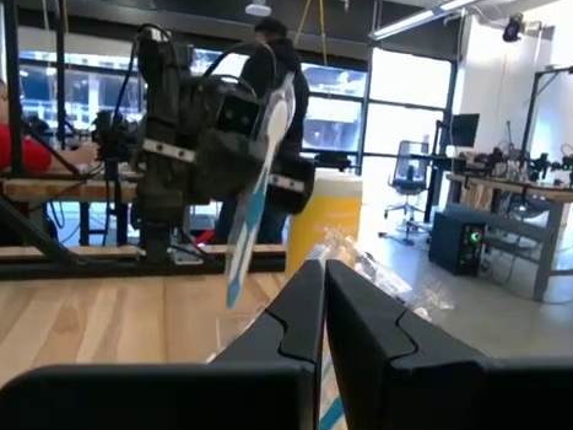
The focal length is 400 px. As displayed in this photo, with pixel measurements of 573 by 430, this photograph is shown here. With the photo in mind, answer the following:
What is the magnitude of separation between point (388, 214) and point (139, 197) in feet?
14.862

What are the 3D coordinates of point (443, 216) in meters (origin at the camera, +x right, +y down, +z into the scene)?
(1.350, 0.015, 3.409)

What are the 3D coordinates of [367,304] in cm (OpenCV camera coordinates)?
(1.6, 1.7, 7.8)

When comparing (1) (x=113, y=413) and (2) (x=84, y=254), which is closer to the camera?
(1) (x=113, y=413)

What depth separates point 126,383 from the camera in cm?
3.5

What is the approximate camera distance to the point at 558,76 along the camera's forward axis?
11.896ft

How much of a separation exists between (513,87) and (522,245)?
256.0 centimetres

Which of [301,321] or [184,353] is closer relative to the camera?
[301,321]

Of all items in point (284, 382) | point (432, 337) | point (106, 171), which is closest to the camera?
point (284, 382)

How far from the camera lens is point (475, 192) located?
370.0cm

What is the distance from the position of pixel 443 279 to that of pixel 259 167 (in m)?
3.109

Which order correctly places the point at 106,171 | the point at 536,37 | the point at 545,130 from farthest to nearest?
the point at 536,37 > the point at 545,130 > the point at 106,171

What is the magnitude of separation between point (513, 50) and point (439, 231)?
284.3cm

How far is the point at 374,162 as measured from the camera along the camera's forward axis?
500.7 cm

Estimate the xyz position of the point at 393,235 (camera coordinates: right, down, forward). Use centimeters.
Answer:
(113.5, 21.4, 423.3)

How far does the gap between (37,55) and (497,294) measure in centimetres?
420.6

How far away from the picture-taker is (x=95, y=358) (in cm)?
45.1

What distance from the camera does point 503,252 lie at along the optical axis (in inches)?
133.76

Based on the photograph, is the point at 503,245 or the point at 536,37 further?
the point at 536,37

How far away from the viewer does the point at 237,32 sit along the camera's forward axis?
13.558 ft

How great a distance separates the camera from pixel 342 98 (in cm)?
478.0

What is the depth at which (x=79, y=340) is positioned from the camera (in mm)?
481

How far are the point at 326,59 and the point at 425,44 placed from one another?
1.285 metres
